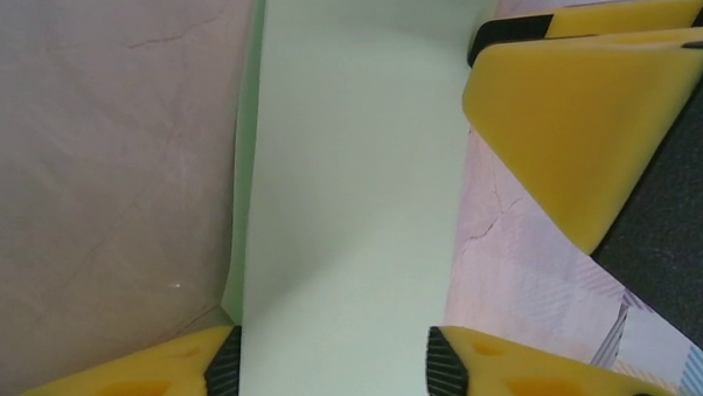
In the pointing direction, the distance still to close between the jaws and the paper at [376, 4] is 4.9 centimetres.
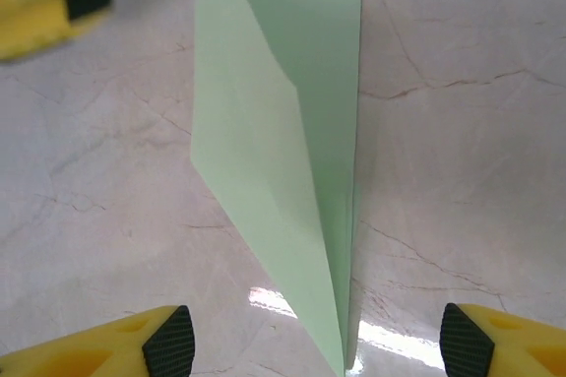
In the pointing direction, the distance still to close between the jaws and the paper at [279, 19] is 13.5 centimetres.
